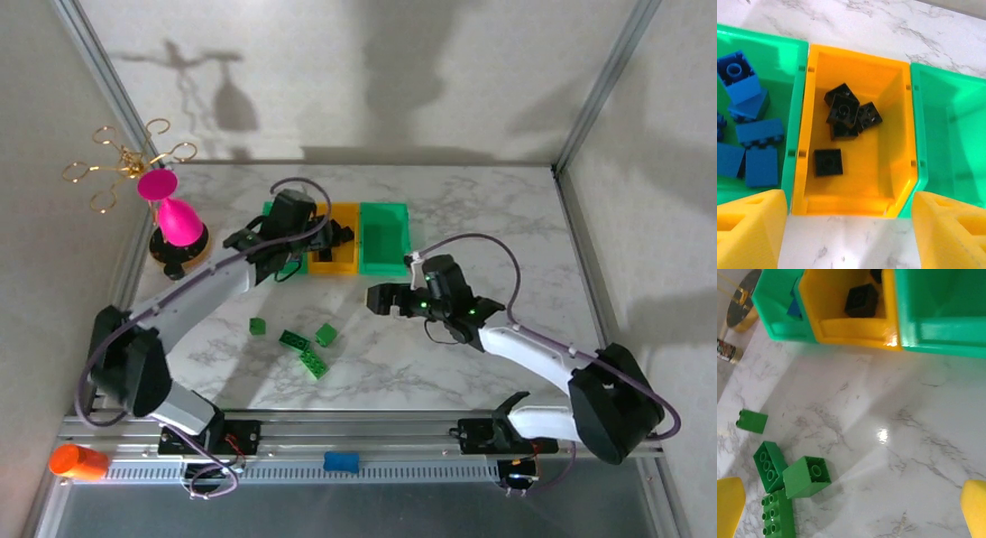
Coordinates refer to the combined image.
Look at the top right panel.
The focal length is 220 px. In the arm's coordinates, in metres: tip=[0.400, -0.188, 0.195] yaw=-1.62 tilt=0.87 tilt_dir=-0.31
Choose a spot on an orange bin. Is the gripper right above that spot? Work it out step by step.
Orange bin: at (860, 73)
Going straight down, the gripper lands at: (810, 202)
Error right in the image ≈ 0.050 m
Error up in the image ≈ 0.154 m
Image right, in the arm's axes = (cos(yaw), sin(yaw)) = (cos(-1.62), sin(-1.62)) = (-0.049, -0.999)
Image up, in the arm's axes = (-sin(yaw), cos(yaw)) = (0.999, -0.049)
Move = error right × image right + error up × image up = 0.050 × (-0.049, -0.999) + 0.154 × (0.999, -0.049) = (0.151, -0.057) m
New position = tip + move = (0.400, -0.188) + (0.151, -0.057) = (0.551, -0.245) m
Distance to move = √(0.151² + (-0.057)²) = 0.161 m
Lined up (within 0.02 m)? 0.161 ≥ 0.02, so no
